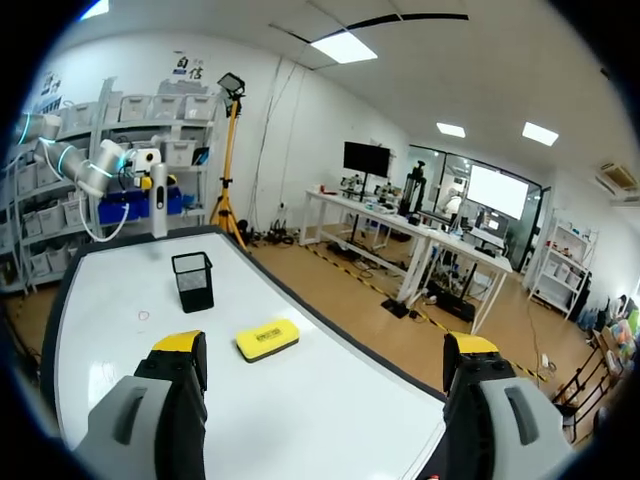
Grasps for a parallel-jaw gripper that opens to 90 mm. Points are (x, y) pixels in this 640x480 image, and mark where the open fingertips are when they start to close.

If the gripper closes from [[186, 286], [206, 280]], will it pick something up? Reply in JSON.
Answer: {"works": false, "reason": "too_narrow"}

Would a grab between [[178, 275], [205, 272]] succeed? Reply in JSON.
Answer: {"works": false, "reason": "too_narrow"}

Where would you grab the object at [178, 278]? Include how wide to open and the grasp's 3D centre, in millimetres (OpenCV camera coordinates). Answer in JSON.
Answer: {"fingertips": [[171, 278], [212, 270]], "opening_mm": 90, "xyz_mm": [-265, 59, 358]}

